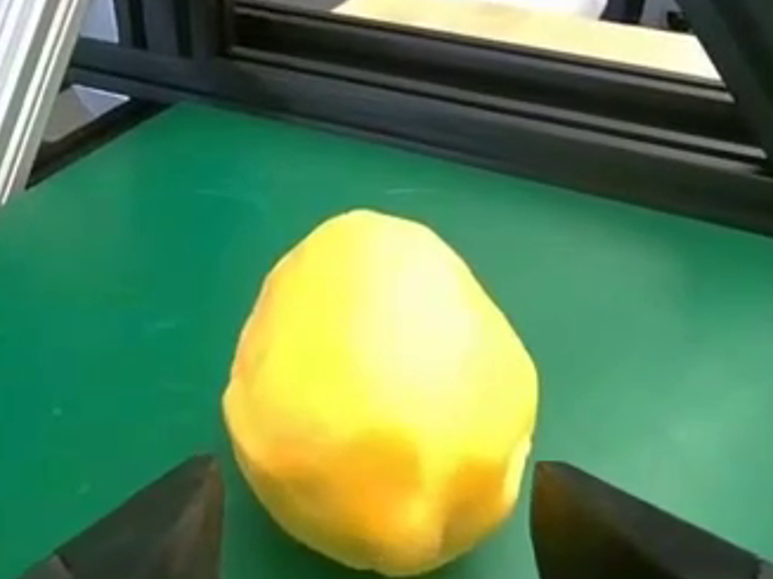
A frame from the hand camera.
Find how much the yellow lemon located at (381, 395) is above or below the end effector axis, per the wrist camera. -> Nudge it 1.4 cm up.
